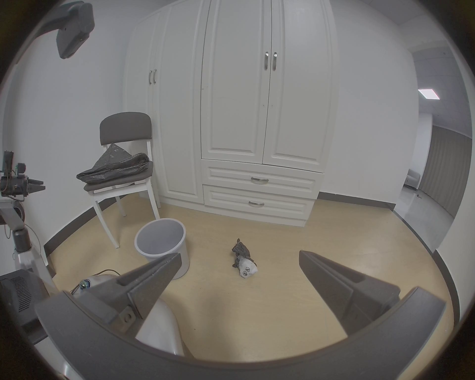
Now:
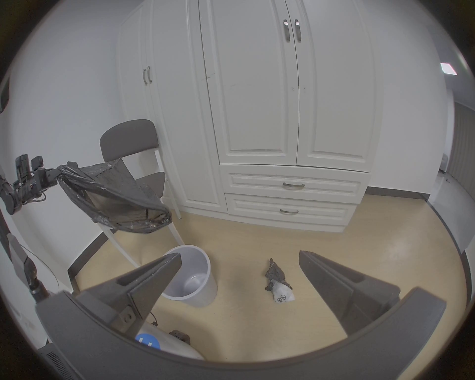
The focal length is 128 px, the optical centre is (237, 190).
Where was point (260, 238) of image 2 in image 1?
[231, 226]
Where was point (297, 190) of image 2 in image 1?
[262, 184]
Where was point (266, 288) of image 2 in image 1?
[234, 265]
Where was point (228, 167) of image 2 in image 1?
[208, 162]
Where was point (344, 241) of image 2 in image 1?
[305, 233]
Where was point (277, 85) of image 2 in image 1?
[253, 102]
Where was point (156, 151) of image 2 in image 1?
[148, 142]
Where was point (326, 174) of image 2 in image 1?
[286, 172]
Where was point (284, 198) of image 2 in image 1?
[252, 191]
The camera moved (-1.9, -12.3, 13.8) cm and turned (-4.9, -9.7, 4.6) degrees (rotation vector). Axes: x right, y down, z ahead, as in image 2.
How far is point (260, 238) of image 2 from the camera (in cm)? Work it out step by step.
In image 1: (231, 226)
Lens distortion: small
With the camera's turn undone = (231, 226) rotated by (4.9, 9.7, -4.6) degrees = (255, 214)
Disparity in y = 214 − 238 = -24 px
Pixels from centre = 214 − 190 = 24 px
Depth = (focal length × move down − pixels from centre × move ahead) / disparity = (128 × (-12.3) − 24 × 13.8) / (-24) = (-1574.4 − 331.2) / (-24) = -1905.6 / (-24) = 79.4 cm
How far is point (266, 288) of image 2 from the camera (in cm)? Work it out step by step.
In image 1: (234, 265)
Lens distortion: too large to triangulate
Estimated depth ≈ 50.9 cm
